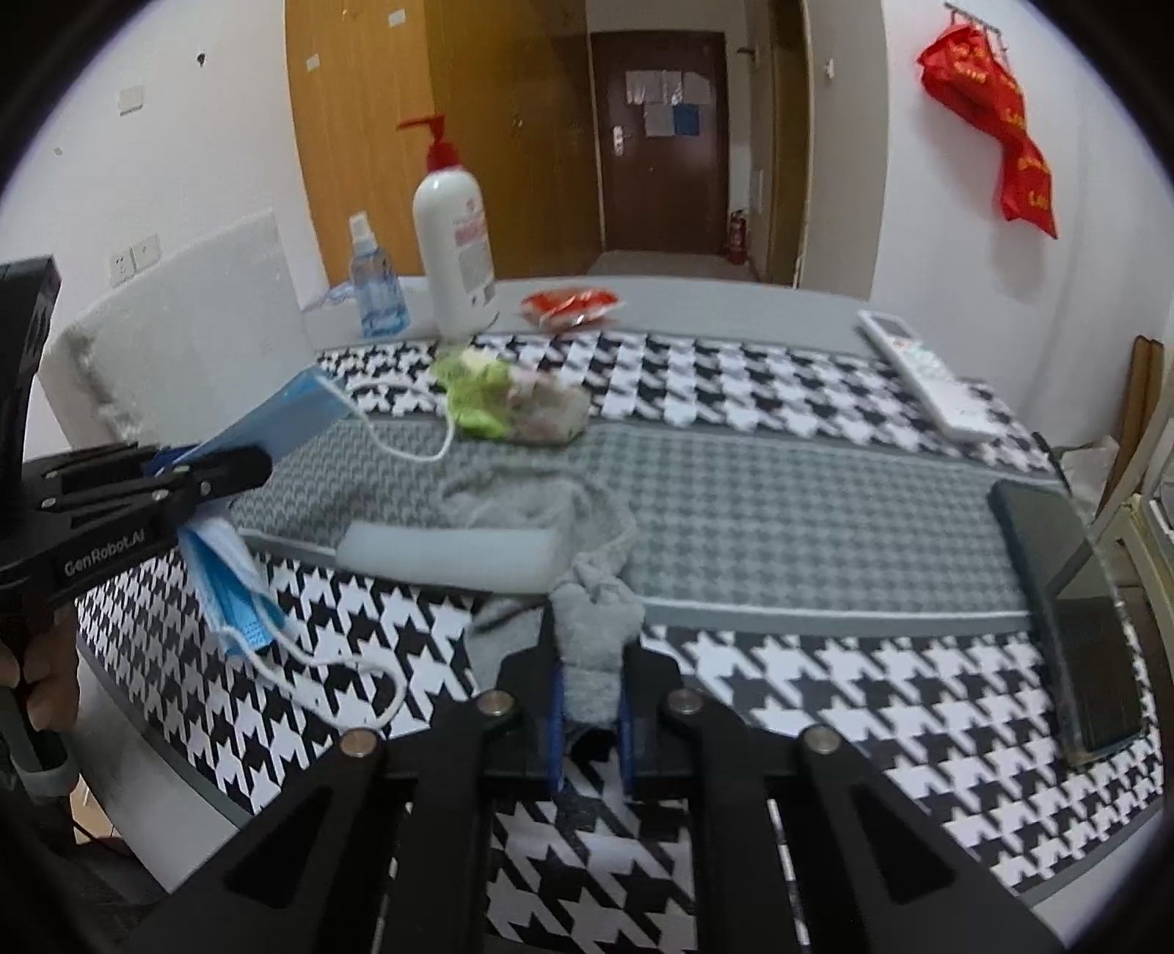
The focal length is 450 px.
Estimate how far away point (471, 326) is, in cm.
34.8
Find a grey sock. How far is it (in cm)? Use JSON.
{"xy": [587, 632], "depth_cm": 11.1}
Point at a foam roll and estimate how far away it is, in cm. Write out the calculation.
Location: (447, 550)
Endpoints: (450, 588), (452, 528)
Size in the image = sqrt((452 - 450)^2 + (588 - 528)^2) = 60 px
Physical size ≈ 2.2 cm
Distance = focal length * physical size / size in the image = 450 * 2.2 / 60 = 16.5 cm
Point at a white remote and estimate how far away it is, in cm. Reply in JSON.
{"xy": [925, 375], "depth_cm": 24.3}
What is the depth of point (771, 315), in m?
0.358
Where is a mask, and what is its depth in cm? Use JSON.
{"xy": [286, 419], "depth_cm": 15.7}
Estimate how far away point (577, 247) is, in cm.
261.9
